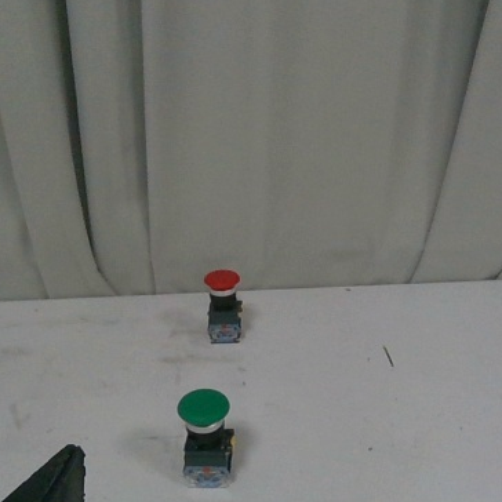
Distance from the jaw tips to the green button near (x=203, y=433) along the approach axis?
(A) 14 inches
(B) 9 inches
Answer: (B) 9 inches
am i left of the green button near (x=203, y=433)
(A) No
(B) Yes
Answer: (A) No
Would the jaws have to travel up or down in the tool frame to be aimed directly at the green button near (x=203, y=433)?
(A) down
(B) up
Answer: (A) down
